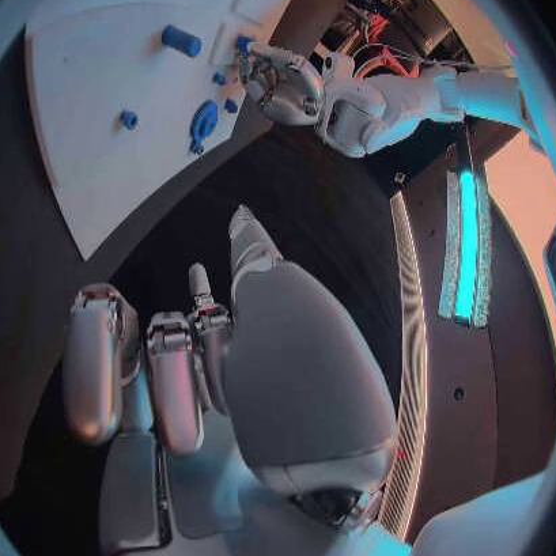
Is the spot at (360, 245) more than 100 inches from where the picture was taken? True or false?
False.
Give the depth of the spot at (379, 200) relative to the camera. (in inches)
About 92.0 inches from the camera.
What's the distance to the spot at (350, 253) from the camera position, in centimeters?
It's 137.6 centimeters away.
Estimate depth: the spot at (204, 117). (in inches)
9.5 inches or so.
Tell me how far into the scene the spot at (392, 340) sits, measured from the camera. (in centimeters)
Estimated at 133.8 centimeters.
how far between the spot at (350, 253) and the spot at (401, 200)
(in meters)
About 1.936 meters, straight-line.
